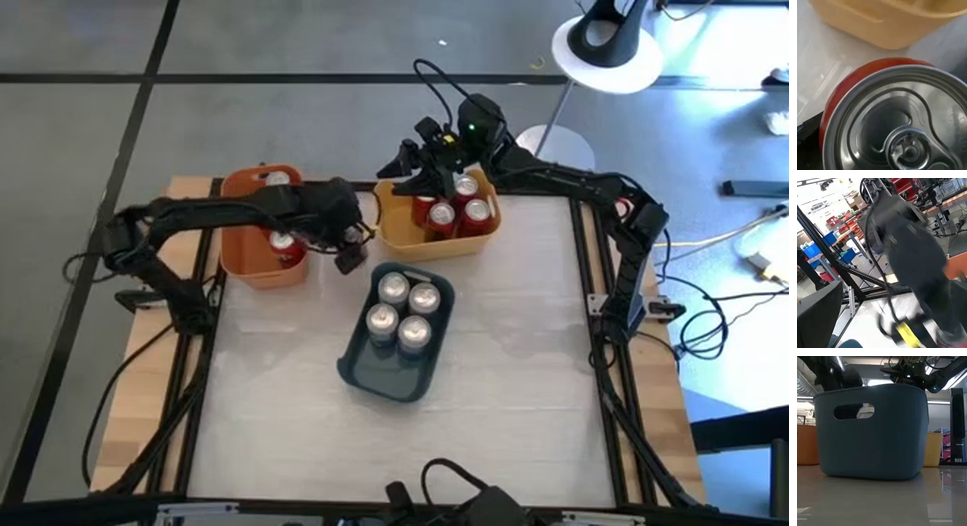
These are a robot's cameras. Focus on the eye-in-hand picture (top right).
> How far laterally do the gripper fingers have to travel to be aligned with the red can @ [904, 117]?
Right: 0.5cm
